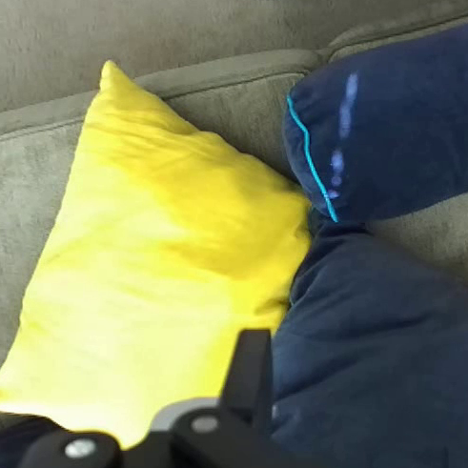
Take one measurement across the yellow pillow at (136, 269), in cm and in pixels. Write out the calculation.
Physical size ~ 28.4 cm
Endpoints: (49, 237), (278, 321)
Size in the image = sqrt((278 - 49)**2 + (321 - 237)**2) = 244 px
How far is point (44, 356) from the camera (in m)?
0.792
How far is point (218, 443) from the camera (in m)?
0.111
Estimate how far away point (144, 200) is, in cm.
73.8
